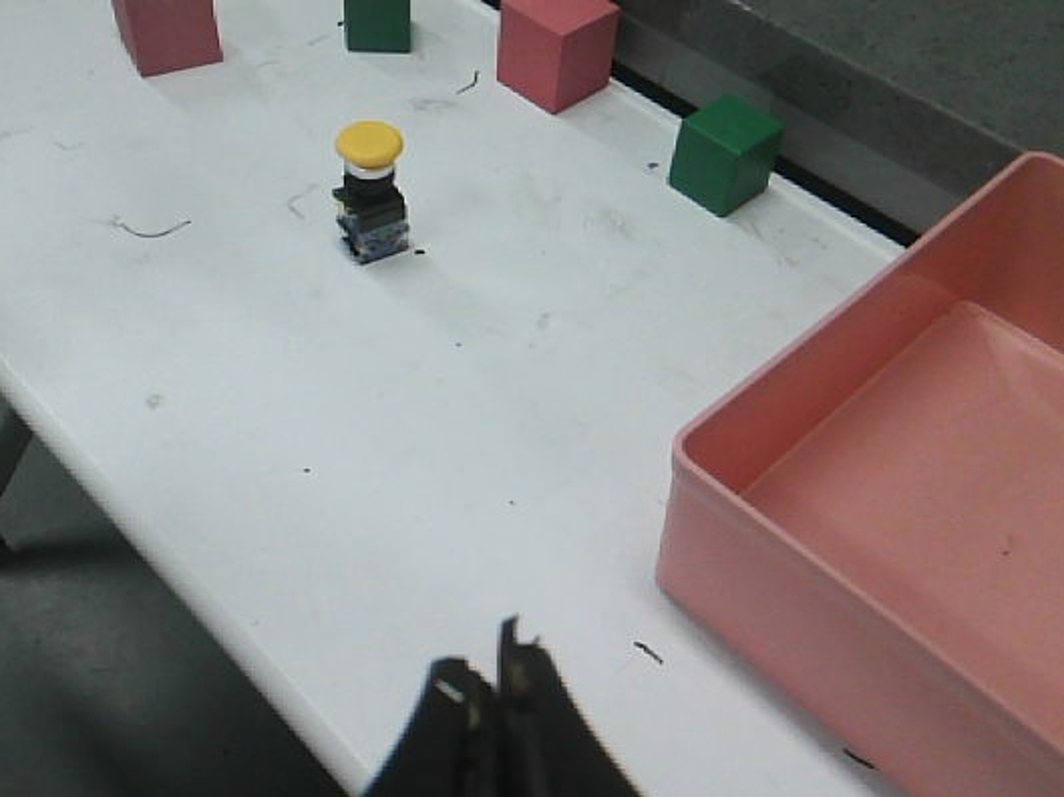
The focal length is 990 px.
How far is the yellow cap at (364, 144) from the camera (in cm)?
54.7
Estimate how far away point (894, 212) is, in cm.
63.6
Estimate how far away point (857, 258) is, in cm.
62.9
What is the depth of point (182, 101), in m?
0.696
